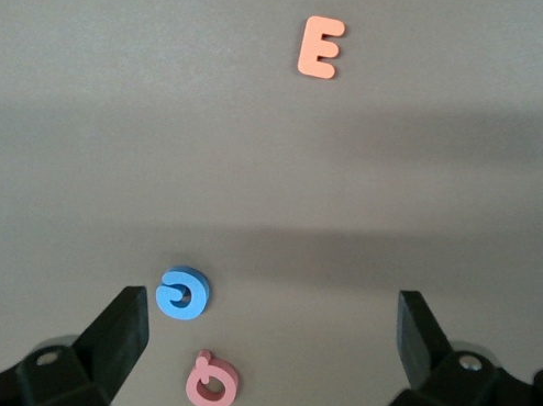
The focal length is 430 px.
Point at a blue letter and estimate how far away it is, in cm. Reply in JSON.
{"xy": [181, 292], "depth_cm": 26.0}
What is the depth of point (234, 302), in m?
0.266
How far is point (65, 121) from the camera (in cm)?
25.6
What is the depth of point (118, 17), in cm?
24.4
